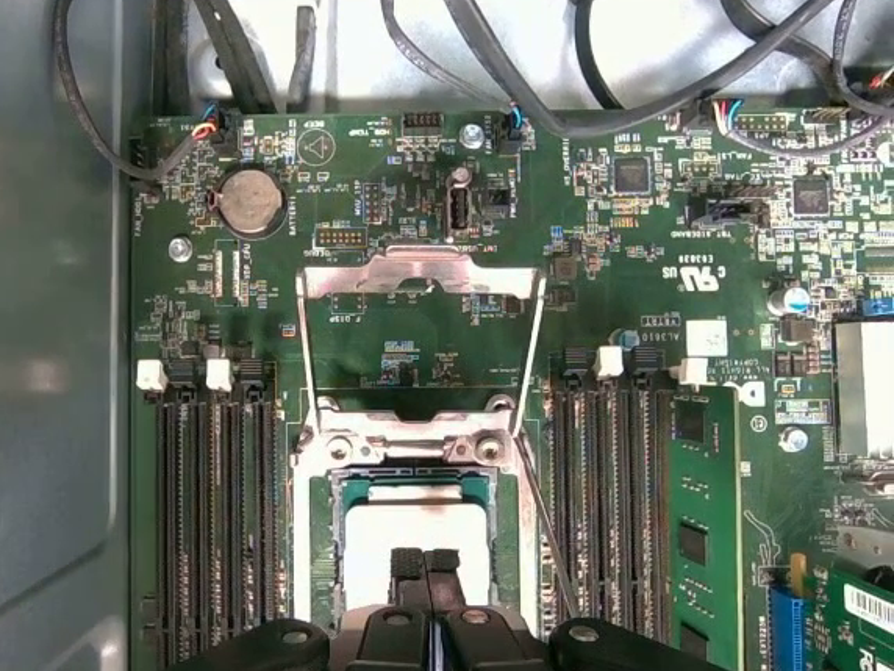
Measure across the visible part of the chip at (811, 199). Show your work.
Real span ≈ 1.3 cm
Edges: (811, 175), (811, 215)
Span in pixels = 215 - 175 = 40 px
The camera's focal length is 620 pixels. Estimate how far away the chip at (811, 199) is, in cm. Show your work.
Distance = focal length × real span / span in pixels = 620 × 1.3 / 40 = 20.1 cm
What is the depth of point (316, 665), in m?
0.099
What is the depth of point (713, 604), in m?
0.169
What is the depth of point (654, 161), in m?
0.201
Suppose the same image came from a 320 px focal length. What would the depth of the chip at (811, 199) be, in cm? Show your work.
Distance = focal length × real span / span in pixels = 320 × 1.3 / 40 = 10.4 cm
